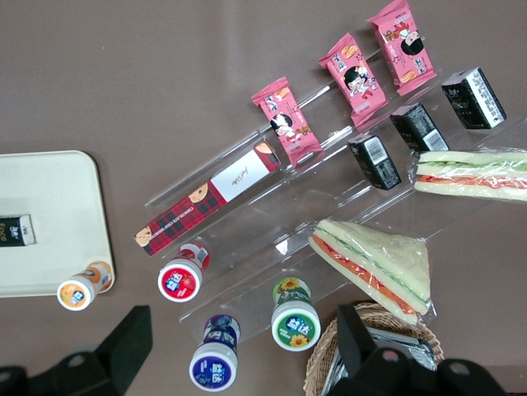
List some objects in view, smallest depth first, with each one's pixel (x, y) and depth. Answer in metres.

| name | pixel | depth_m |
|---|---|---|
| wrapped sandwich | [495, 175] | 0.331 |
| wrapped sandwich | [393, 270] | 0.339 |
| small black box | [469, 93] | 0.385 |
| small black box | [413, 123] | 0.390 |
| small black box | [374, 160] | 0.399 |
| pink snack packet | [397, 34] | 0.439 |
| red plaid box | [214, 194] | 0.446 |
| pink snack packet | [345, 61] | 0.448 |
| pink snack packet | [277, 101] | 0.461 |
| small black box | [14, 230] | 0.547 |
| wicker basket | [373, 315] | 0.550 |
| white tray | [60, 191] | 0.559 |
| clear plastic tray | [259, 238] | 0.571 |

